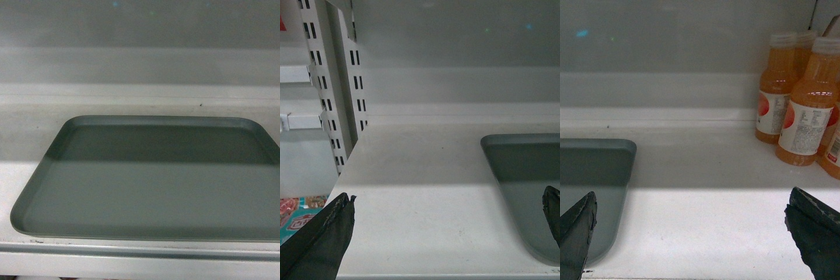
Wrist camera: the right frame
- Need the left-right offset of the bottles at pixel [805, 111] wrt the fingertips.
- right 194 millimetres
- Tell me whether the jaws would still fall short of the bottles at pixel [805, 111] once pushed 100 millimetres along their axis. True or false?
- true
